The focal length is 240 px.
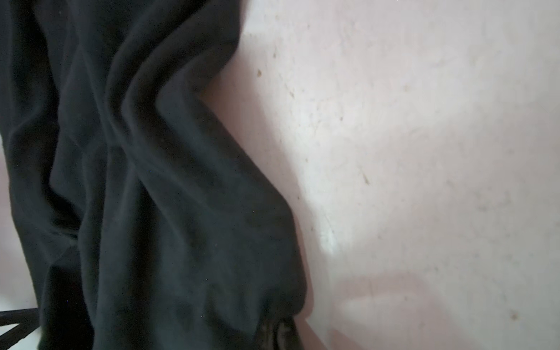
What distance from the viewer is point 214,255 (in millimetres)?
104

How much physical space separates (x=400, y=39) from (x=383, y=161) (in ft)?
0.115

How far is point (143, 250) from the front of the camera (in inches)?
4.50

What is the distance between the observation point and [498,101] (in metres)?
0.069

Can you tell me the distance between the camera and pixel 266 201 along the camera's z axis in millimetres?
94

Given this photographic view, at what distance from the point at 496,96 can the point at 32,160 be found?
226mm

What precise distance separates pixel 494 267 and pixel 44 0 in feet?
0.798

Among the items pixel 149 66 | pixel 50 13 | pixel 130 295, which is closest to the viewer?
pixel 149 66

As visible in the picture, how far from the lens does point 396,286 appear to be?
0.272ft

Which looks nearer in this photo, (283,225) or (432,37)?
(432,37)

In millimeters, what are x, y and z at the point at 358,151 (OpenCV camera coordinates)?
(27, -7, 84)

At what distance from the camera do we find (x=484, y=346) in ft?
0.242

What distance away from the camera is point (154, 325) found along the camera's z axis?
0.119 metres

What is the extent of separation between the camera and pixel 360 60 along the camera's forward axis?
0.268ft

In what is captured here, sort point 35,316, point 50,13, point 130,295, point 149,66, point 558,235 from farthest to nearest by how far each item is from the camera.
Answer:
point 35,316
point 50,13
point 130,295
point 149,66
point 558,235

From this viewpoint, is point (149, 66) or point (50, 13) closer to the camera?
point (149, 66)

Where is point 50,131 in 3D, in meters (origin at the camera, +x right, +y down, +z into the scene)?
(-0.143, -0.025, 0.148)

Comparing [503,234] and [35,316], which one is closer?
[503,234]

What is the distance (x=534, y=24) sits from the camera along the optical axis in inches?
2.57

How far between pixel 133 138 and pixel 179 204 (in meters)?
0.032

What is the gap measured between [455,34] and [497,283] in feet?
0.226

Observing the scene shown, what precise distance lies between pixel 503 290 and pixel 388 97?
64mm

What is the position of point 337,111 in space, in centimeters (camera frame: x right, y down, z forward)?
(2.0, -2.0, 8.6)
